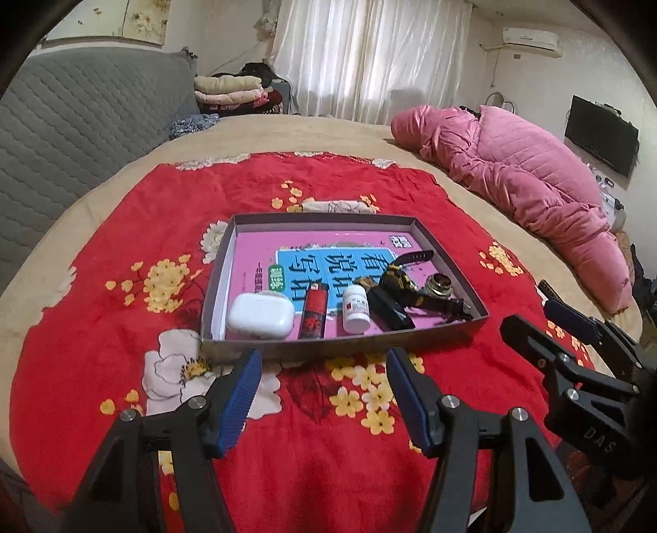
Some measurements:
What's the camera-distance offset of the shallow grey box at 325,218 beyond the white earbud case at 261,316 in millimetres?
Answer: 175 mm
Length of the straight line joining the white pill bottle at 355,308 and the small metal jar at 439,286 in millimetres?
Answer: 110 mm
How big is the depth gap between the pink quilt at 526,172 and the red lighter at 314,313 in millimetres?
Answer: 326 mm
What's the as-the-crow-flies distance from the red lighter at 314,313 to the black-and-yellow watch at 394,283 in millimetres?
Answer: 91 mm
